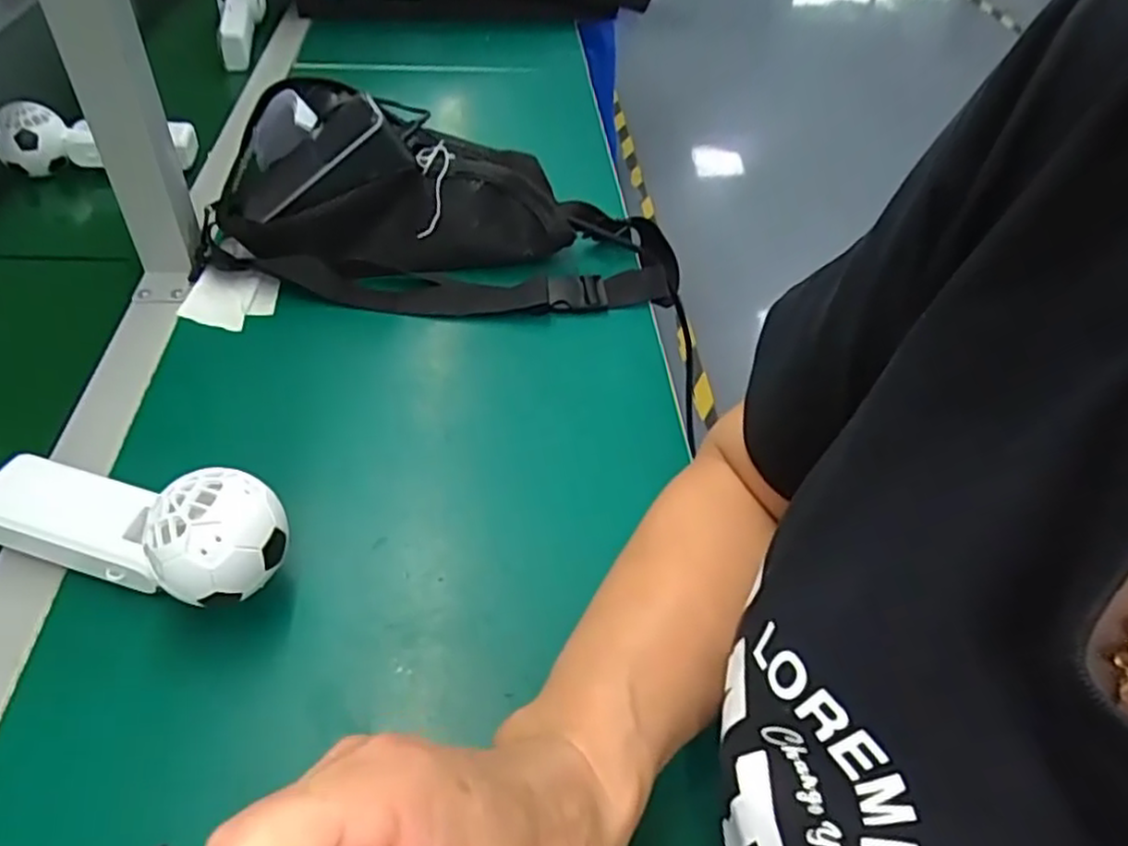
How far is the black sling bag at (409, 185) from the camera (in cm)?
53.7
